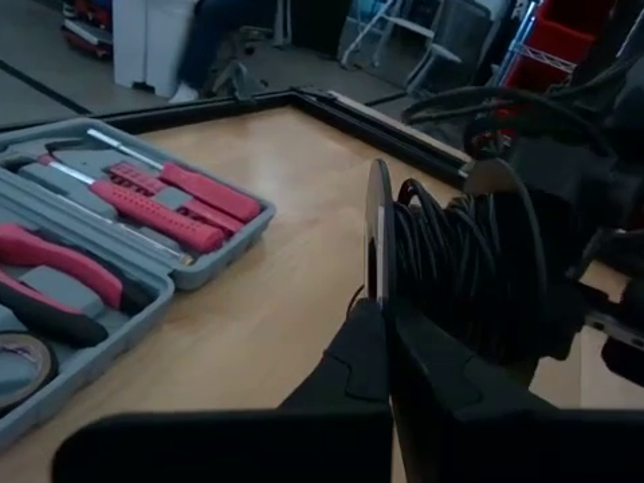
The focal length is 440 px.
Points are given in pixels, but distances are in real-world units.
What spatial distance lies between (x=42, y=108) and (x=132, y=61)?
63.7 cm

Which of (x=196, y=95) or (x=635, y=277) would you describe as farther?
(x=196, y=95)

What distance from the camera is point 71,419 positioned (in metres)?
0.21

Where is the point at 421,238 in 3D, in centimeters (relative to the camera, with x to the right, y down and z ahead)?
(2.9, -0.1, 12.6)

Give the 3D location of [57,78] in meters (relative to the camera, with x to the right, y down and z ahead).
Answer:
(-1.452, -0.896, 2.470)

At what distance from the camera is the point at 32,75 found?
2402 mm

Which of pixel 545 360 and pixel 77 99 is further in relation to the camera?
pixel 77 99

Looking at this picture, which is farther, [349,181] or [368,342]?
[349,181]

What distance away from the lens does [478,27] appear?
10.047 feet

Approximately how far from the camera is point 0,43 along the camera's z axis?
8.617ft

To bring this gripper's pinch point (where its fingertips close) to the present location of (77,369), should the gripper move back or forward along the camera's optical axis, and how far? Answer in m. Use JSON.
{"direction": "forward", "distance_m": 0.095}

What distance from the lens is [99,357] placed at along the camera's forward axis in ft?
0.71

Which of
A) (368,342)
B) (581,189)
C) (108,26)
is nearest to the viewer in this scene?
(368,342)

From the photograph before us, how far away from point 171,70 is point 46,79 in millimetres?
639

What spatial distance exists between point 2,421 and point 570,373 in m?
0.37

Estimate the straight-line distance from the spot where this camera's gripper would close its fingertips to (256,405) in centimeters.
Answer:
15.7

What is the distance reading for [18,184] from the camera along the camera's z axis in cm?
30.1

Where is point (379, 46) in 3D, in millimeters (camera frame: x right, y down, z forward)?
(598, -2029, 4494)

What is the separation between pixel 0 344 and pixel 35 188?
0.448 feet

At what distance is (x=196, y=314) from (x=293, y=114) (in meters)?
0.44

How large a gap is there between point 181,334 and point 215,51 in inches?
103.83

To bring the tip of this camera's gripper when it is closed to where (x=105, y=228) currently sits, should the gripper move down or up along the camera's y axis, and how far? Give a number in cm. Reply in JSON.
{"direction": "up", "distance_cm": 2.8}

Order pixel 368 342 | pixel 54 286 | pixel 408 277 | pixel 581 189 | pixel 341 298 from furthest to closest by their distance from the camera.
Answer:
1. pixel 341 298
2. pixel 54 286
3. pixel 581 189
4. pixel 408 277
5. pixel 368 342

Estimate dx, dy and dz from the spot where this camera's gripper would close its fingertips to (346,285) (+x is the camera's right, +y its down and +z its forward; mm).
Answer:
(4, 15, 242)

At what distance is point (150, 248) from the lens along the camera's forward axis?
0.29 m

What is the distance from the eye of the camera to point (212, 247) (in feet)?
1.02

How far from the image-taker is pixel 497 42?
310.4 centimetres
